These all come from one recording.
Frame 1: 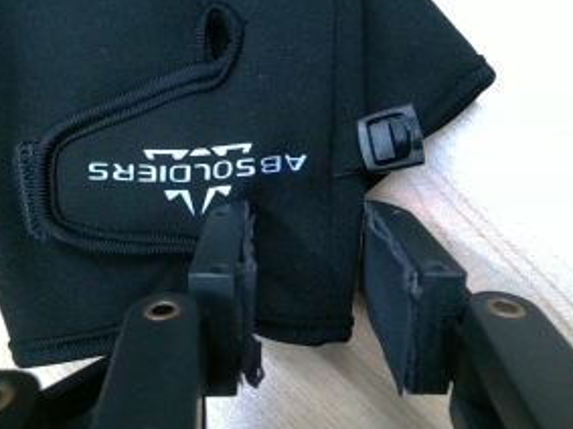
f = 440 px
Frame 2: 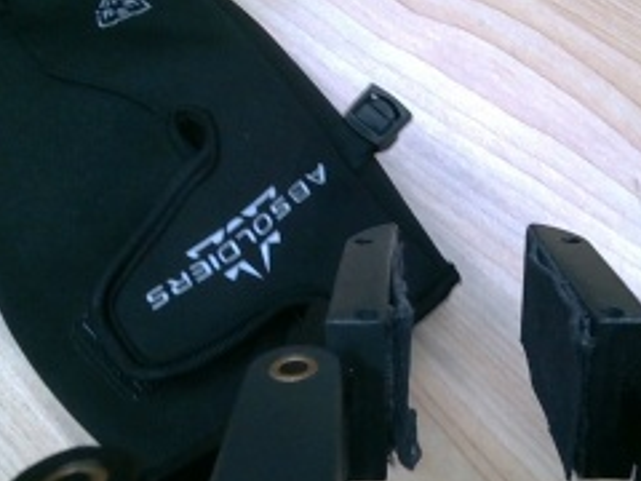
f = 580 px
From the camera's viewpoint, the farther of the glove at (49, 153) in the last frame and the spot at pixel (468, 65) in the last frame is the spot at pixel (468, 65) in the last frame.
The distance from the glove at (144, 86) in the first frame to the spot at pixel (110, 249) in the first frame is 36mm.
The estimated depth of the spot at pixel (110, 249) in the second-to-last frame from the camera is 90mm.
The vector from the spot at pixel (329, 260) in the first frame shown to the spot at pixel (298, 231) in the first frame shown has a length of 9mm.
